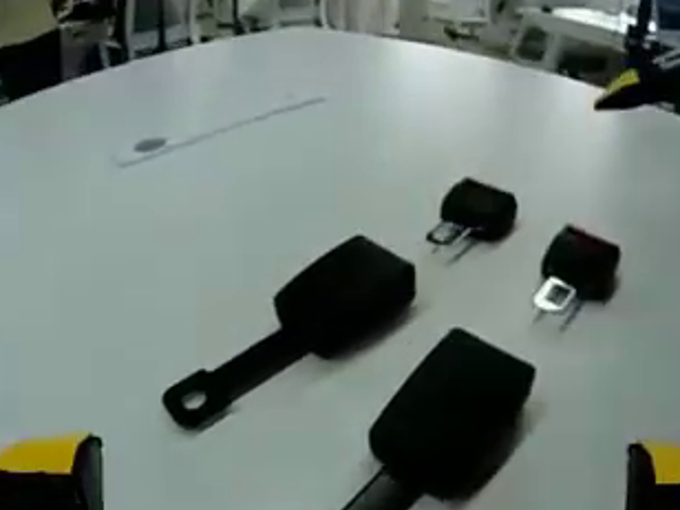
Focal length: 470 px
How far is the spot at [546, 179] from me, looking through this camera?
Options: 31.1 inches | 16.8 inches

16.8 inches

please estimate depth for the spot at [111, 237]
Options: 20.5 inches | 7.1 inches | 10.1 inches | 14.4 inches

14.4 inches

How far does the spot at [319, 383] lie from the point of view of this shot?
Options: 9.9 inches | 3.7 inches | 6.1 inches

9.9 inches

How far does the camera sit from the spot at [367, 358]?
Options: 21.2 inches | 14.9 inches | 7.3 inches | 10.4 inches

10.4 inches

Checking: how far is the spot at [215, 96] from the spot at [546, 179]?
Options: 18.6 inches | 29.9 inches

18.6 inches

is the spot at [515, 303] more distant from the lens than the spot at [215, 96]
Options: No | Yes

No

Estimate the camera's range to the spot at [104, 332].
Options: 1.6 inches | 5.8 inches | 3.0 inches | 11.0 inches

11.0 inches

